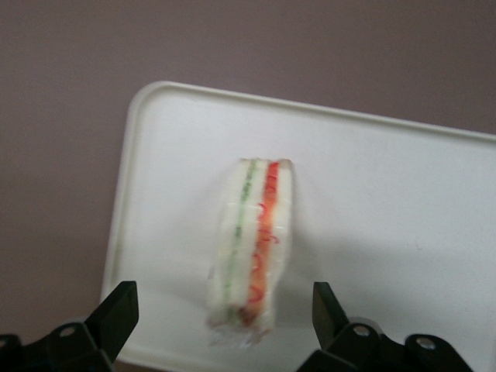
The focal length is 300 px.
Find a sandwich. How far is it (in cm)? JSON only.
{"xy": [252, 244], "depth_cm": 21.7}
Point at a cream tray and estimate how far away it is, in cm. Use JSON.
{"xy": [387, 210], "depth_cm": 27.2}
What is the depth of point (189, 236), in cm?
28.5
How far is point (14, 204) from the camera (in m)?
0.299
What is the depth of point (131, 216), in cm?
28.8
